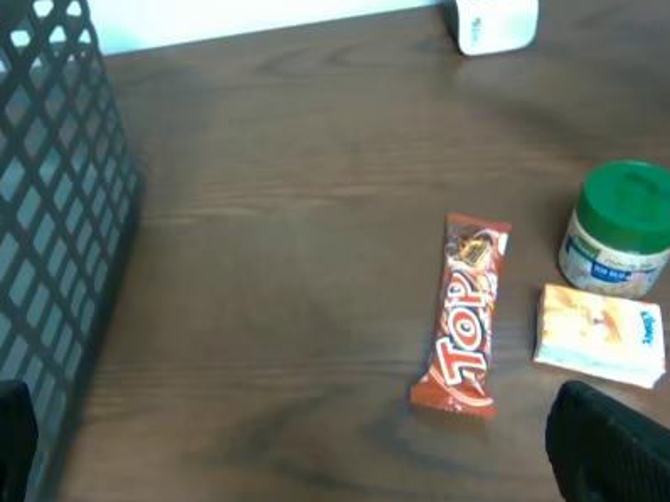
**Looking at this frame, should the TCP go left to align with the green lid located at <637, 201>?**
No

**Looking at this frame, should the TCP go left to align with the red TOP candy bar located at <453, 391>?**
No

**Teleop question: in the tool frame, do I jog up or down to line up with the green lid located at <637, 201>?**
Down

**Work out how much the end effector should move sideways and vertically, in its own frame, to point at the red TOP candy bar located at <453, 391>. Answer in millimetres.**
111 mm right, 192 mm down

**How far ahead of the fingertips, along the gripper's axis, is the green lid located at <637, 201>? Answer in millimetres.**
259 mm

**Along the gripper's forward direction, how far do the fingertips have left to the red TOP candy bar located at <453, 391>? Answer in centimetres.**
20.4 cm

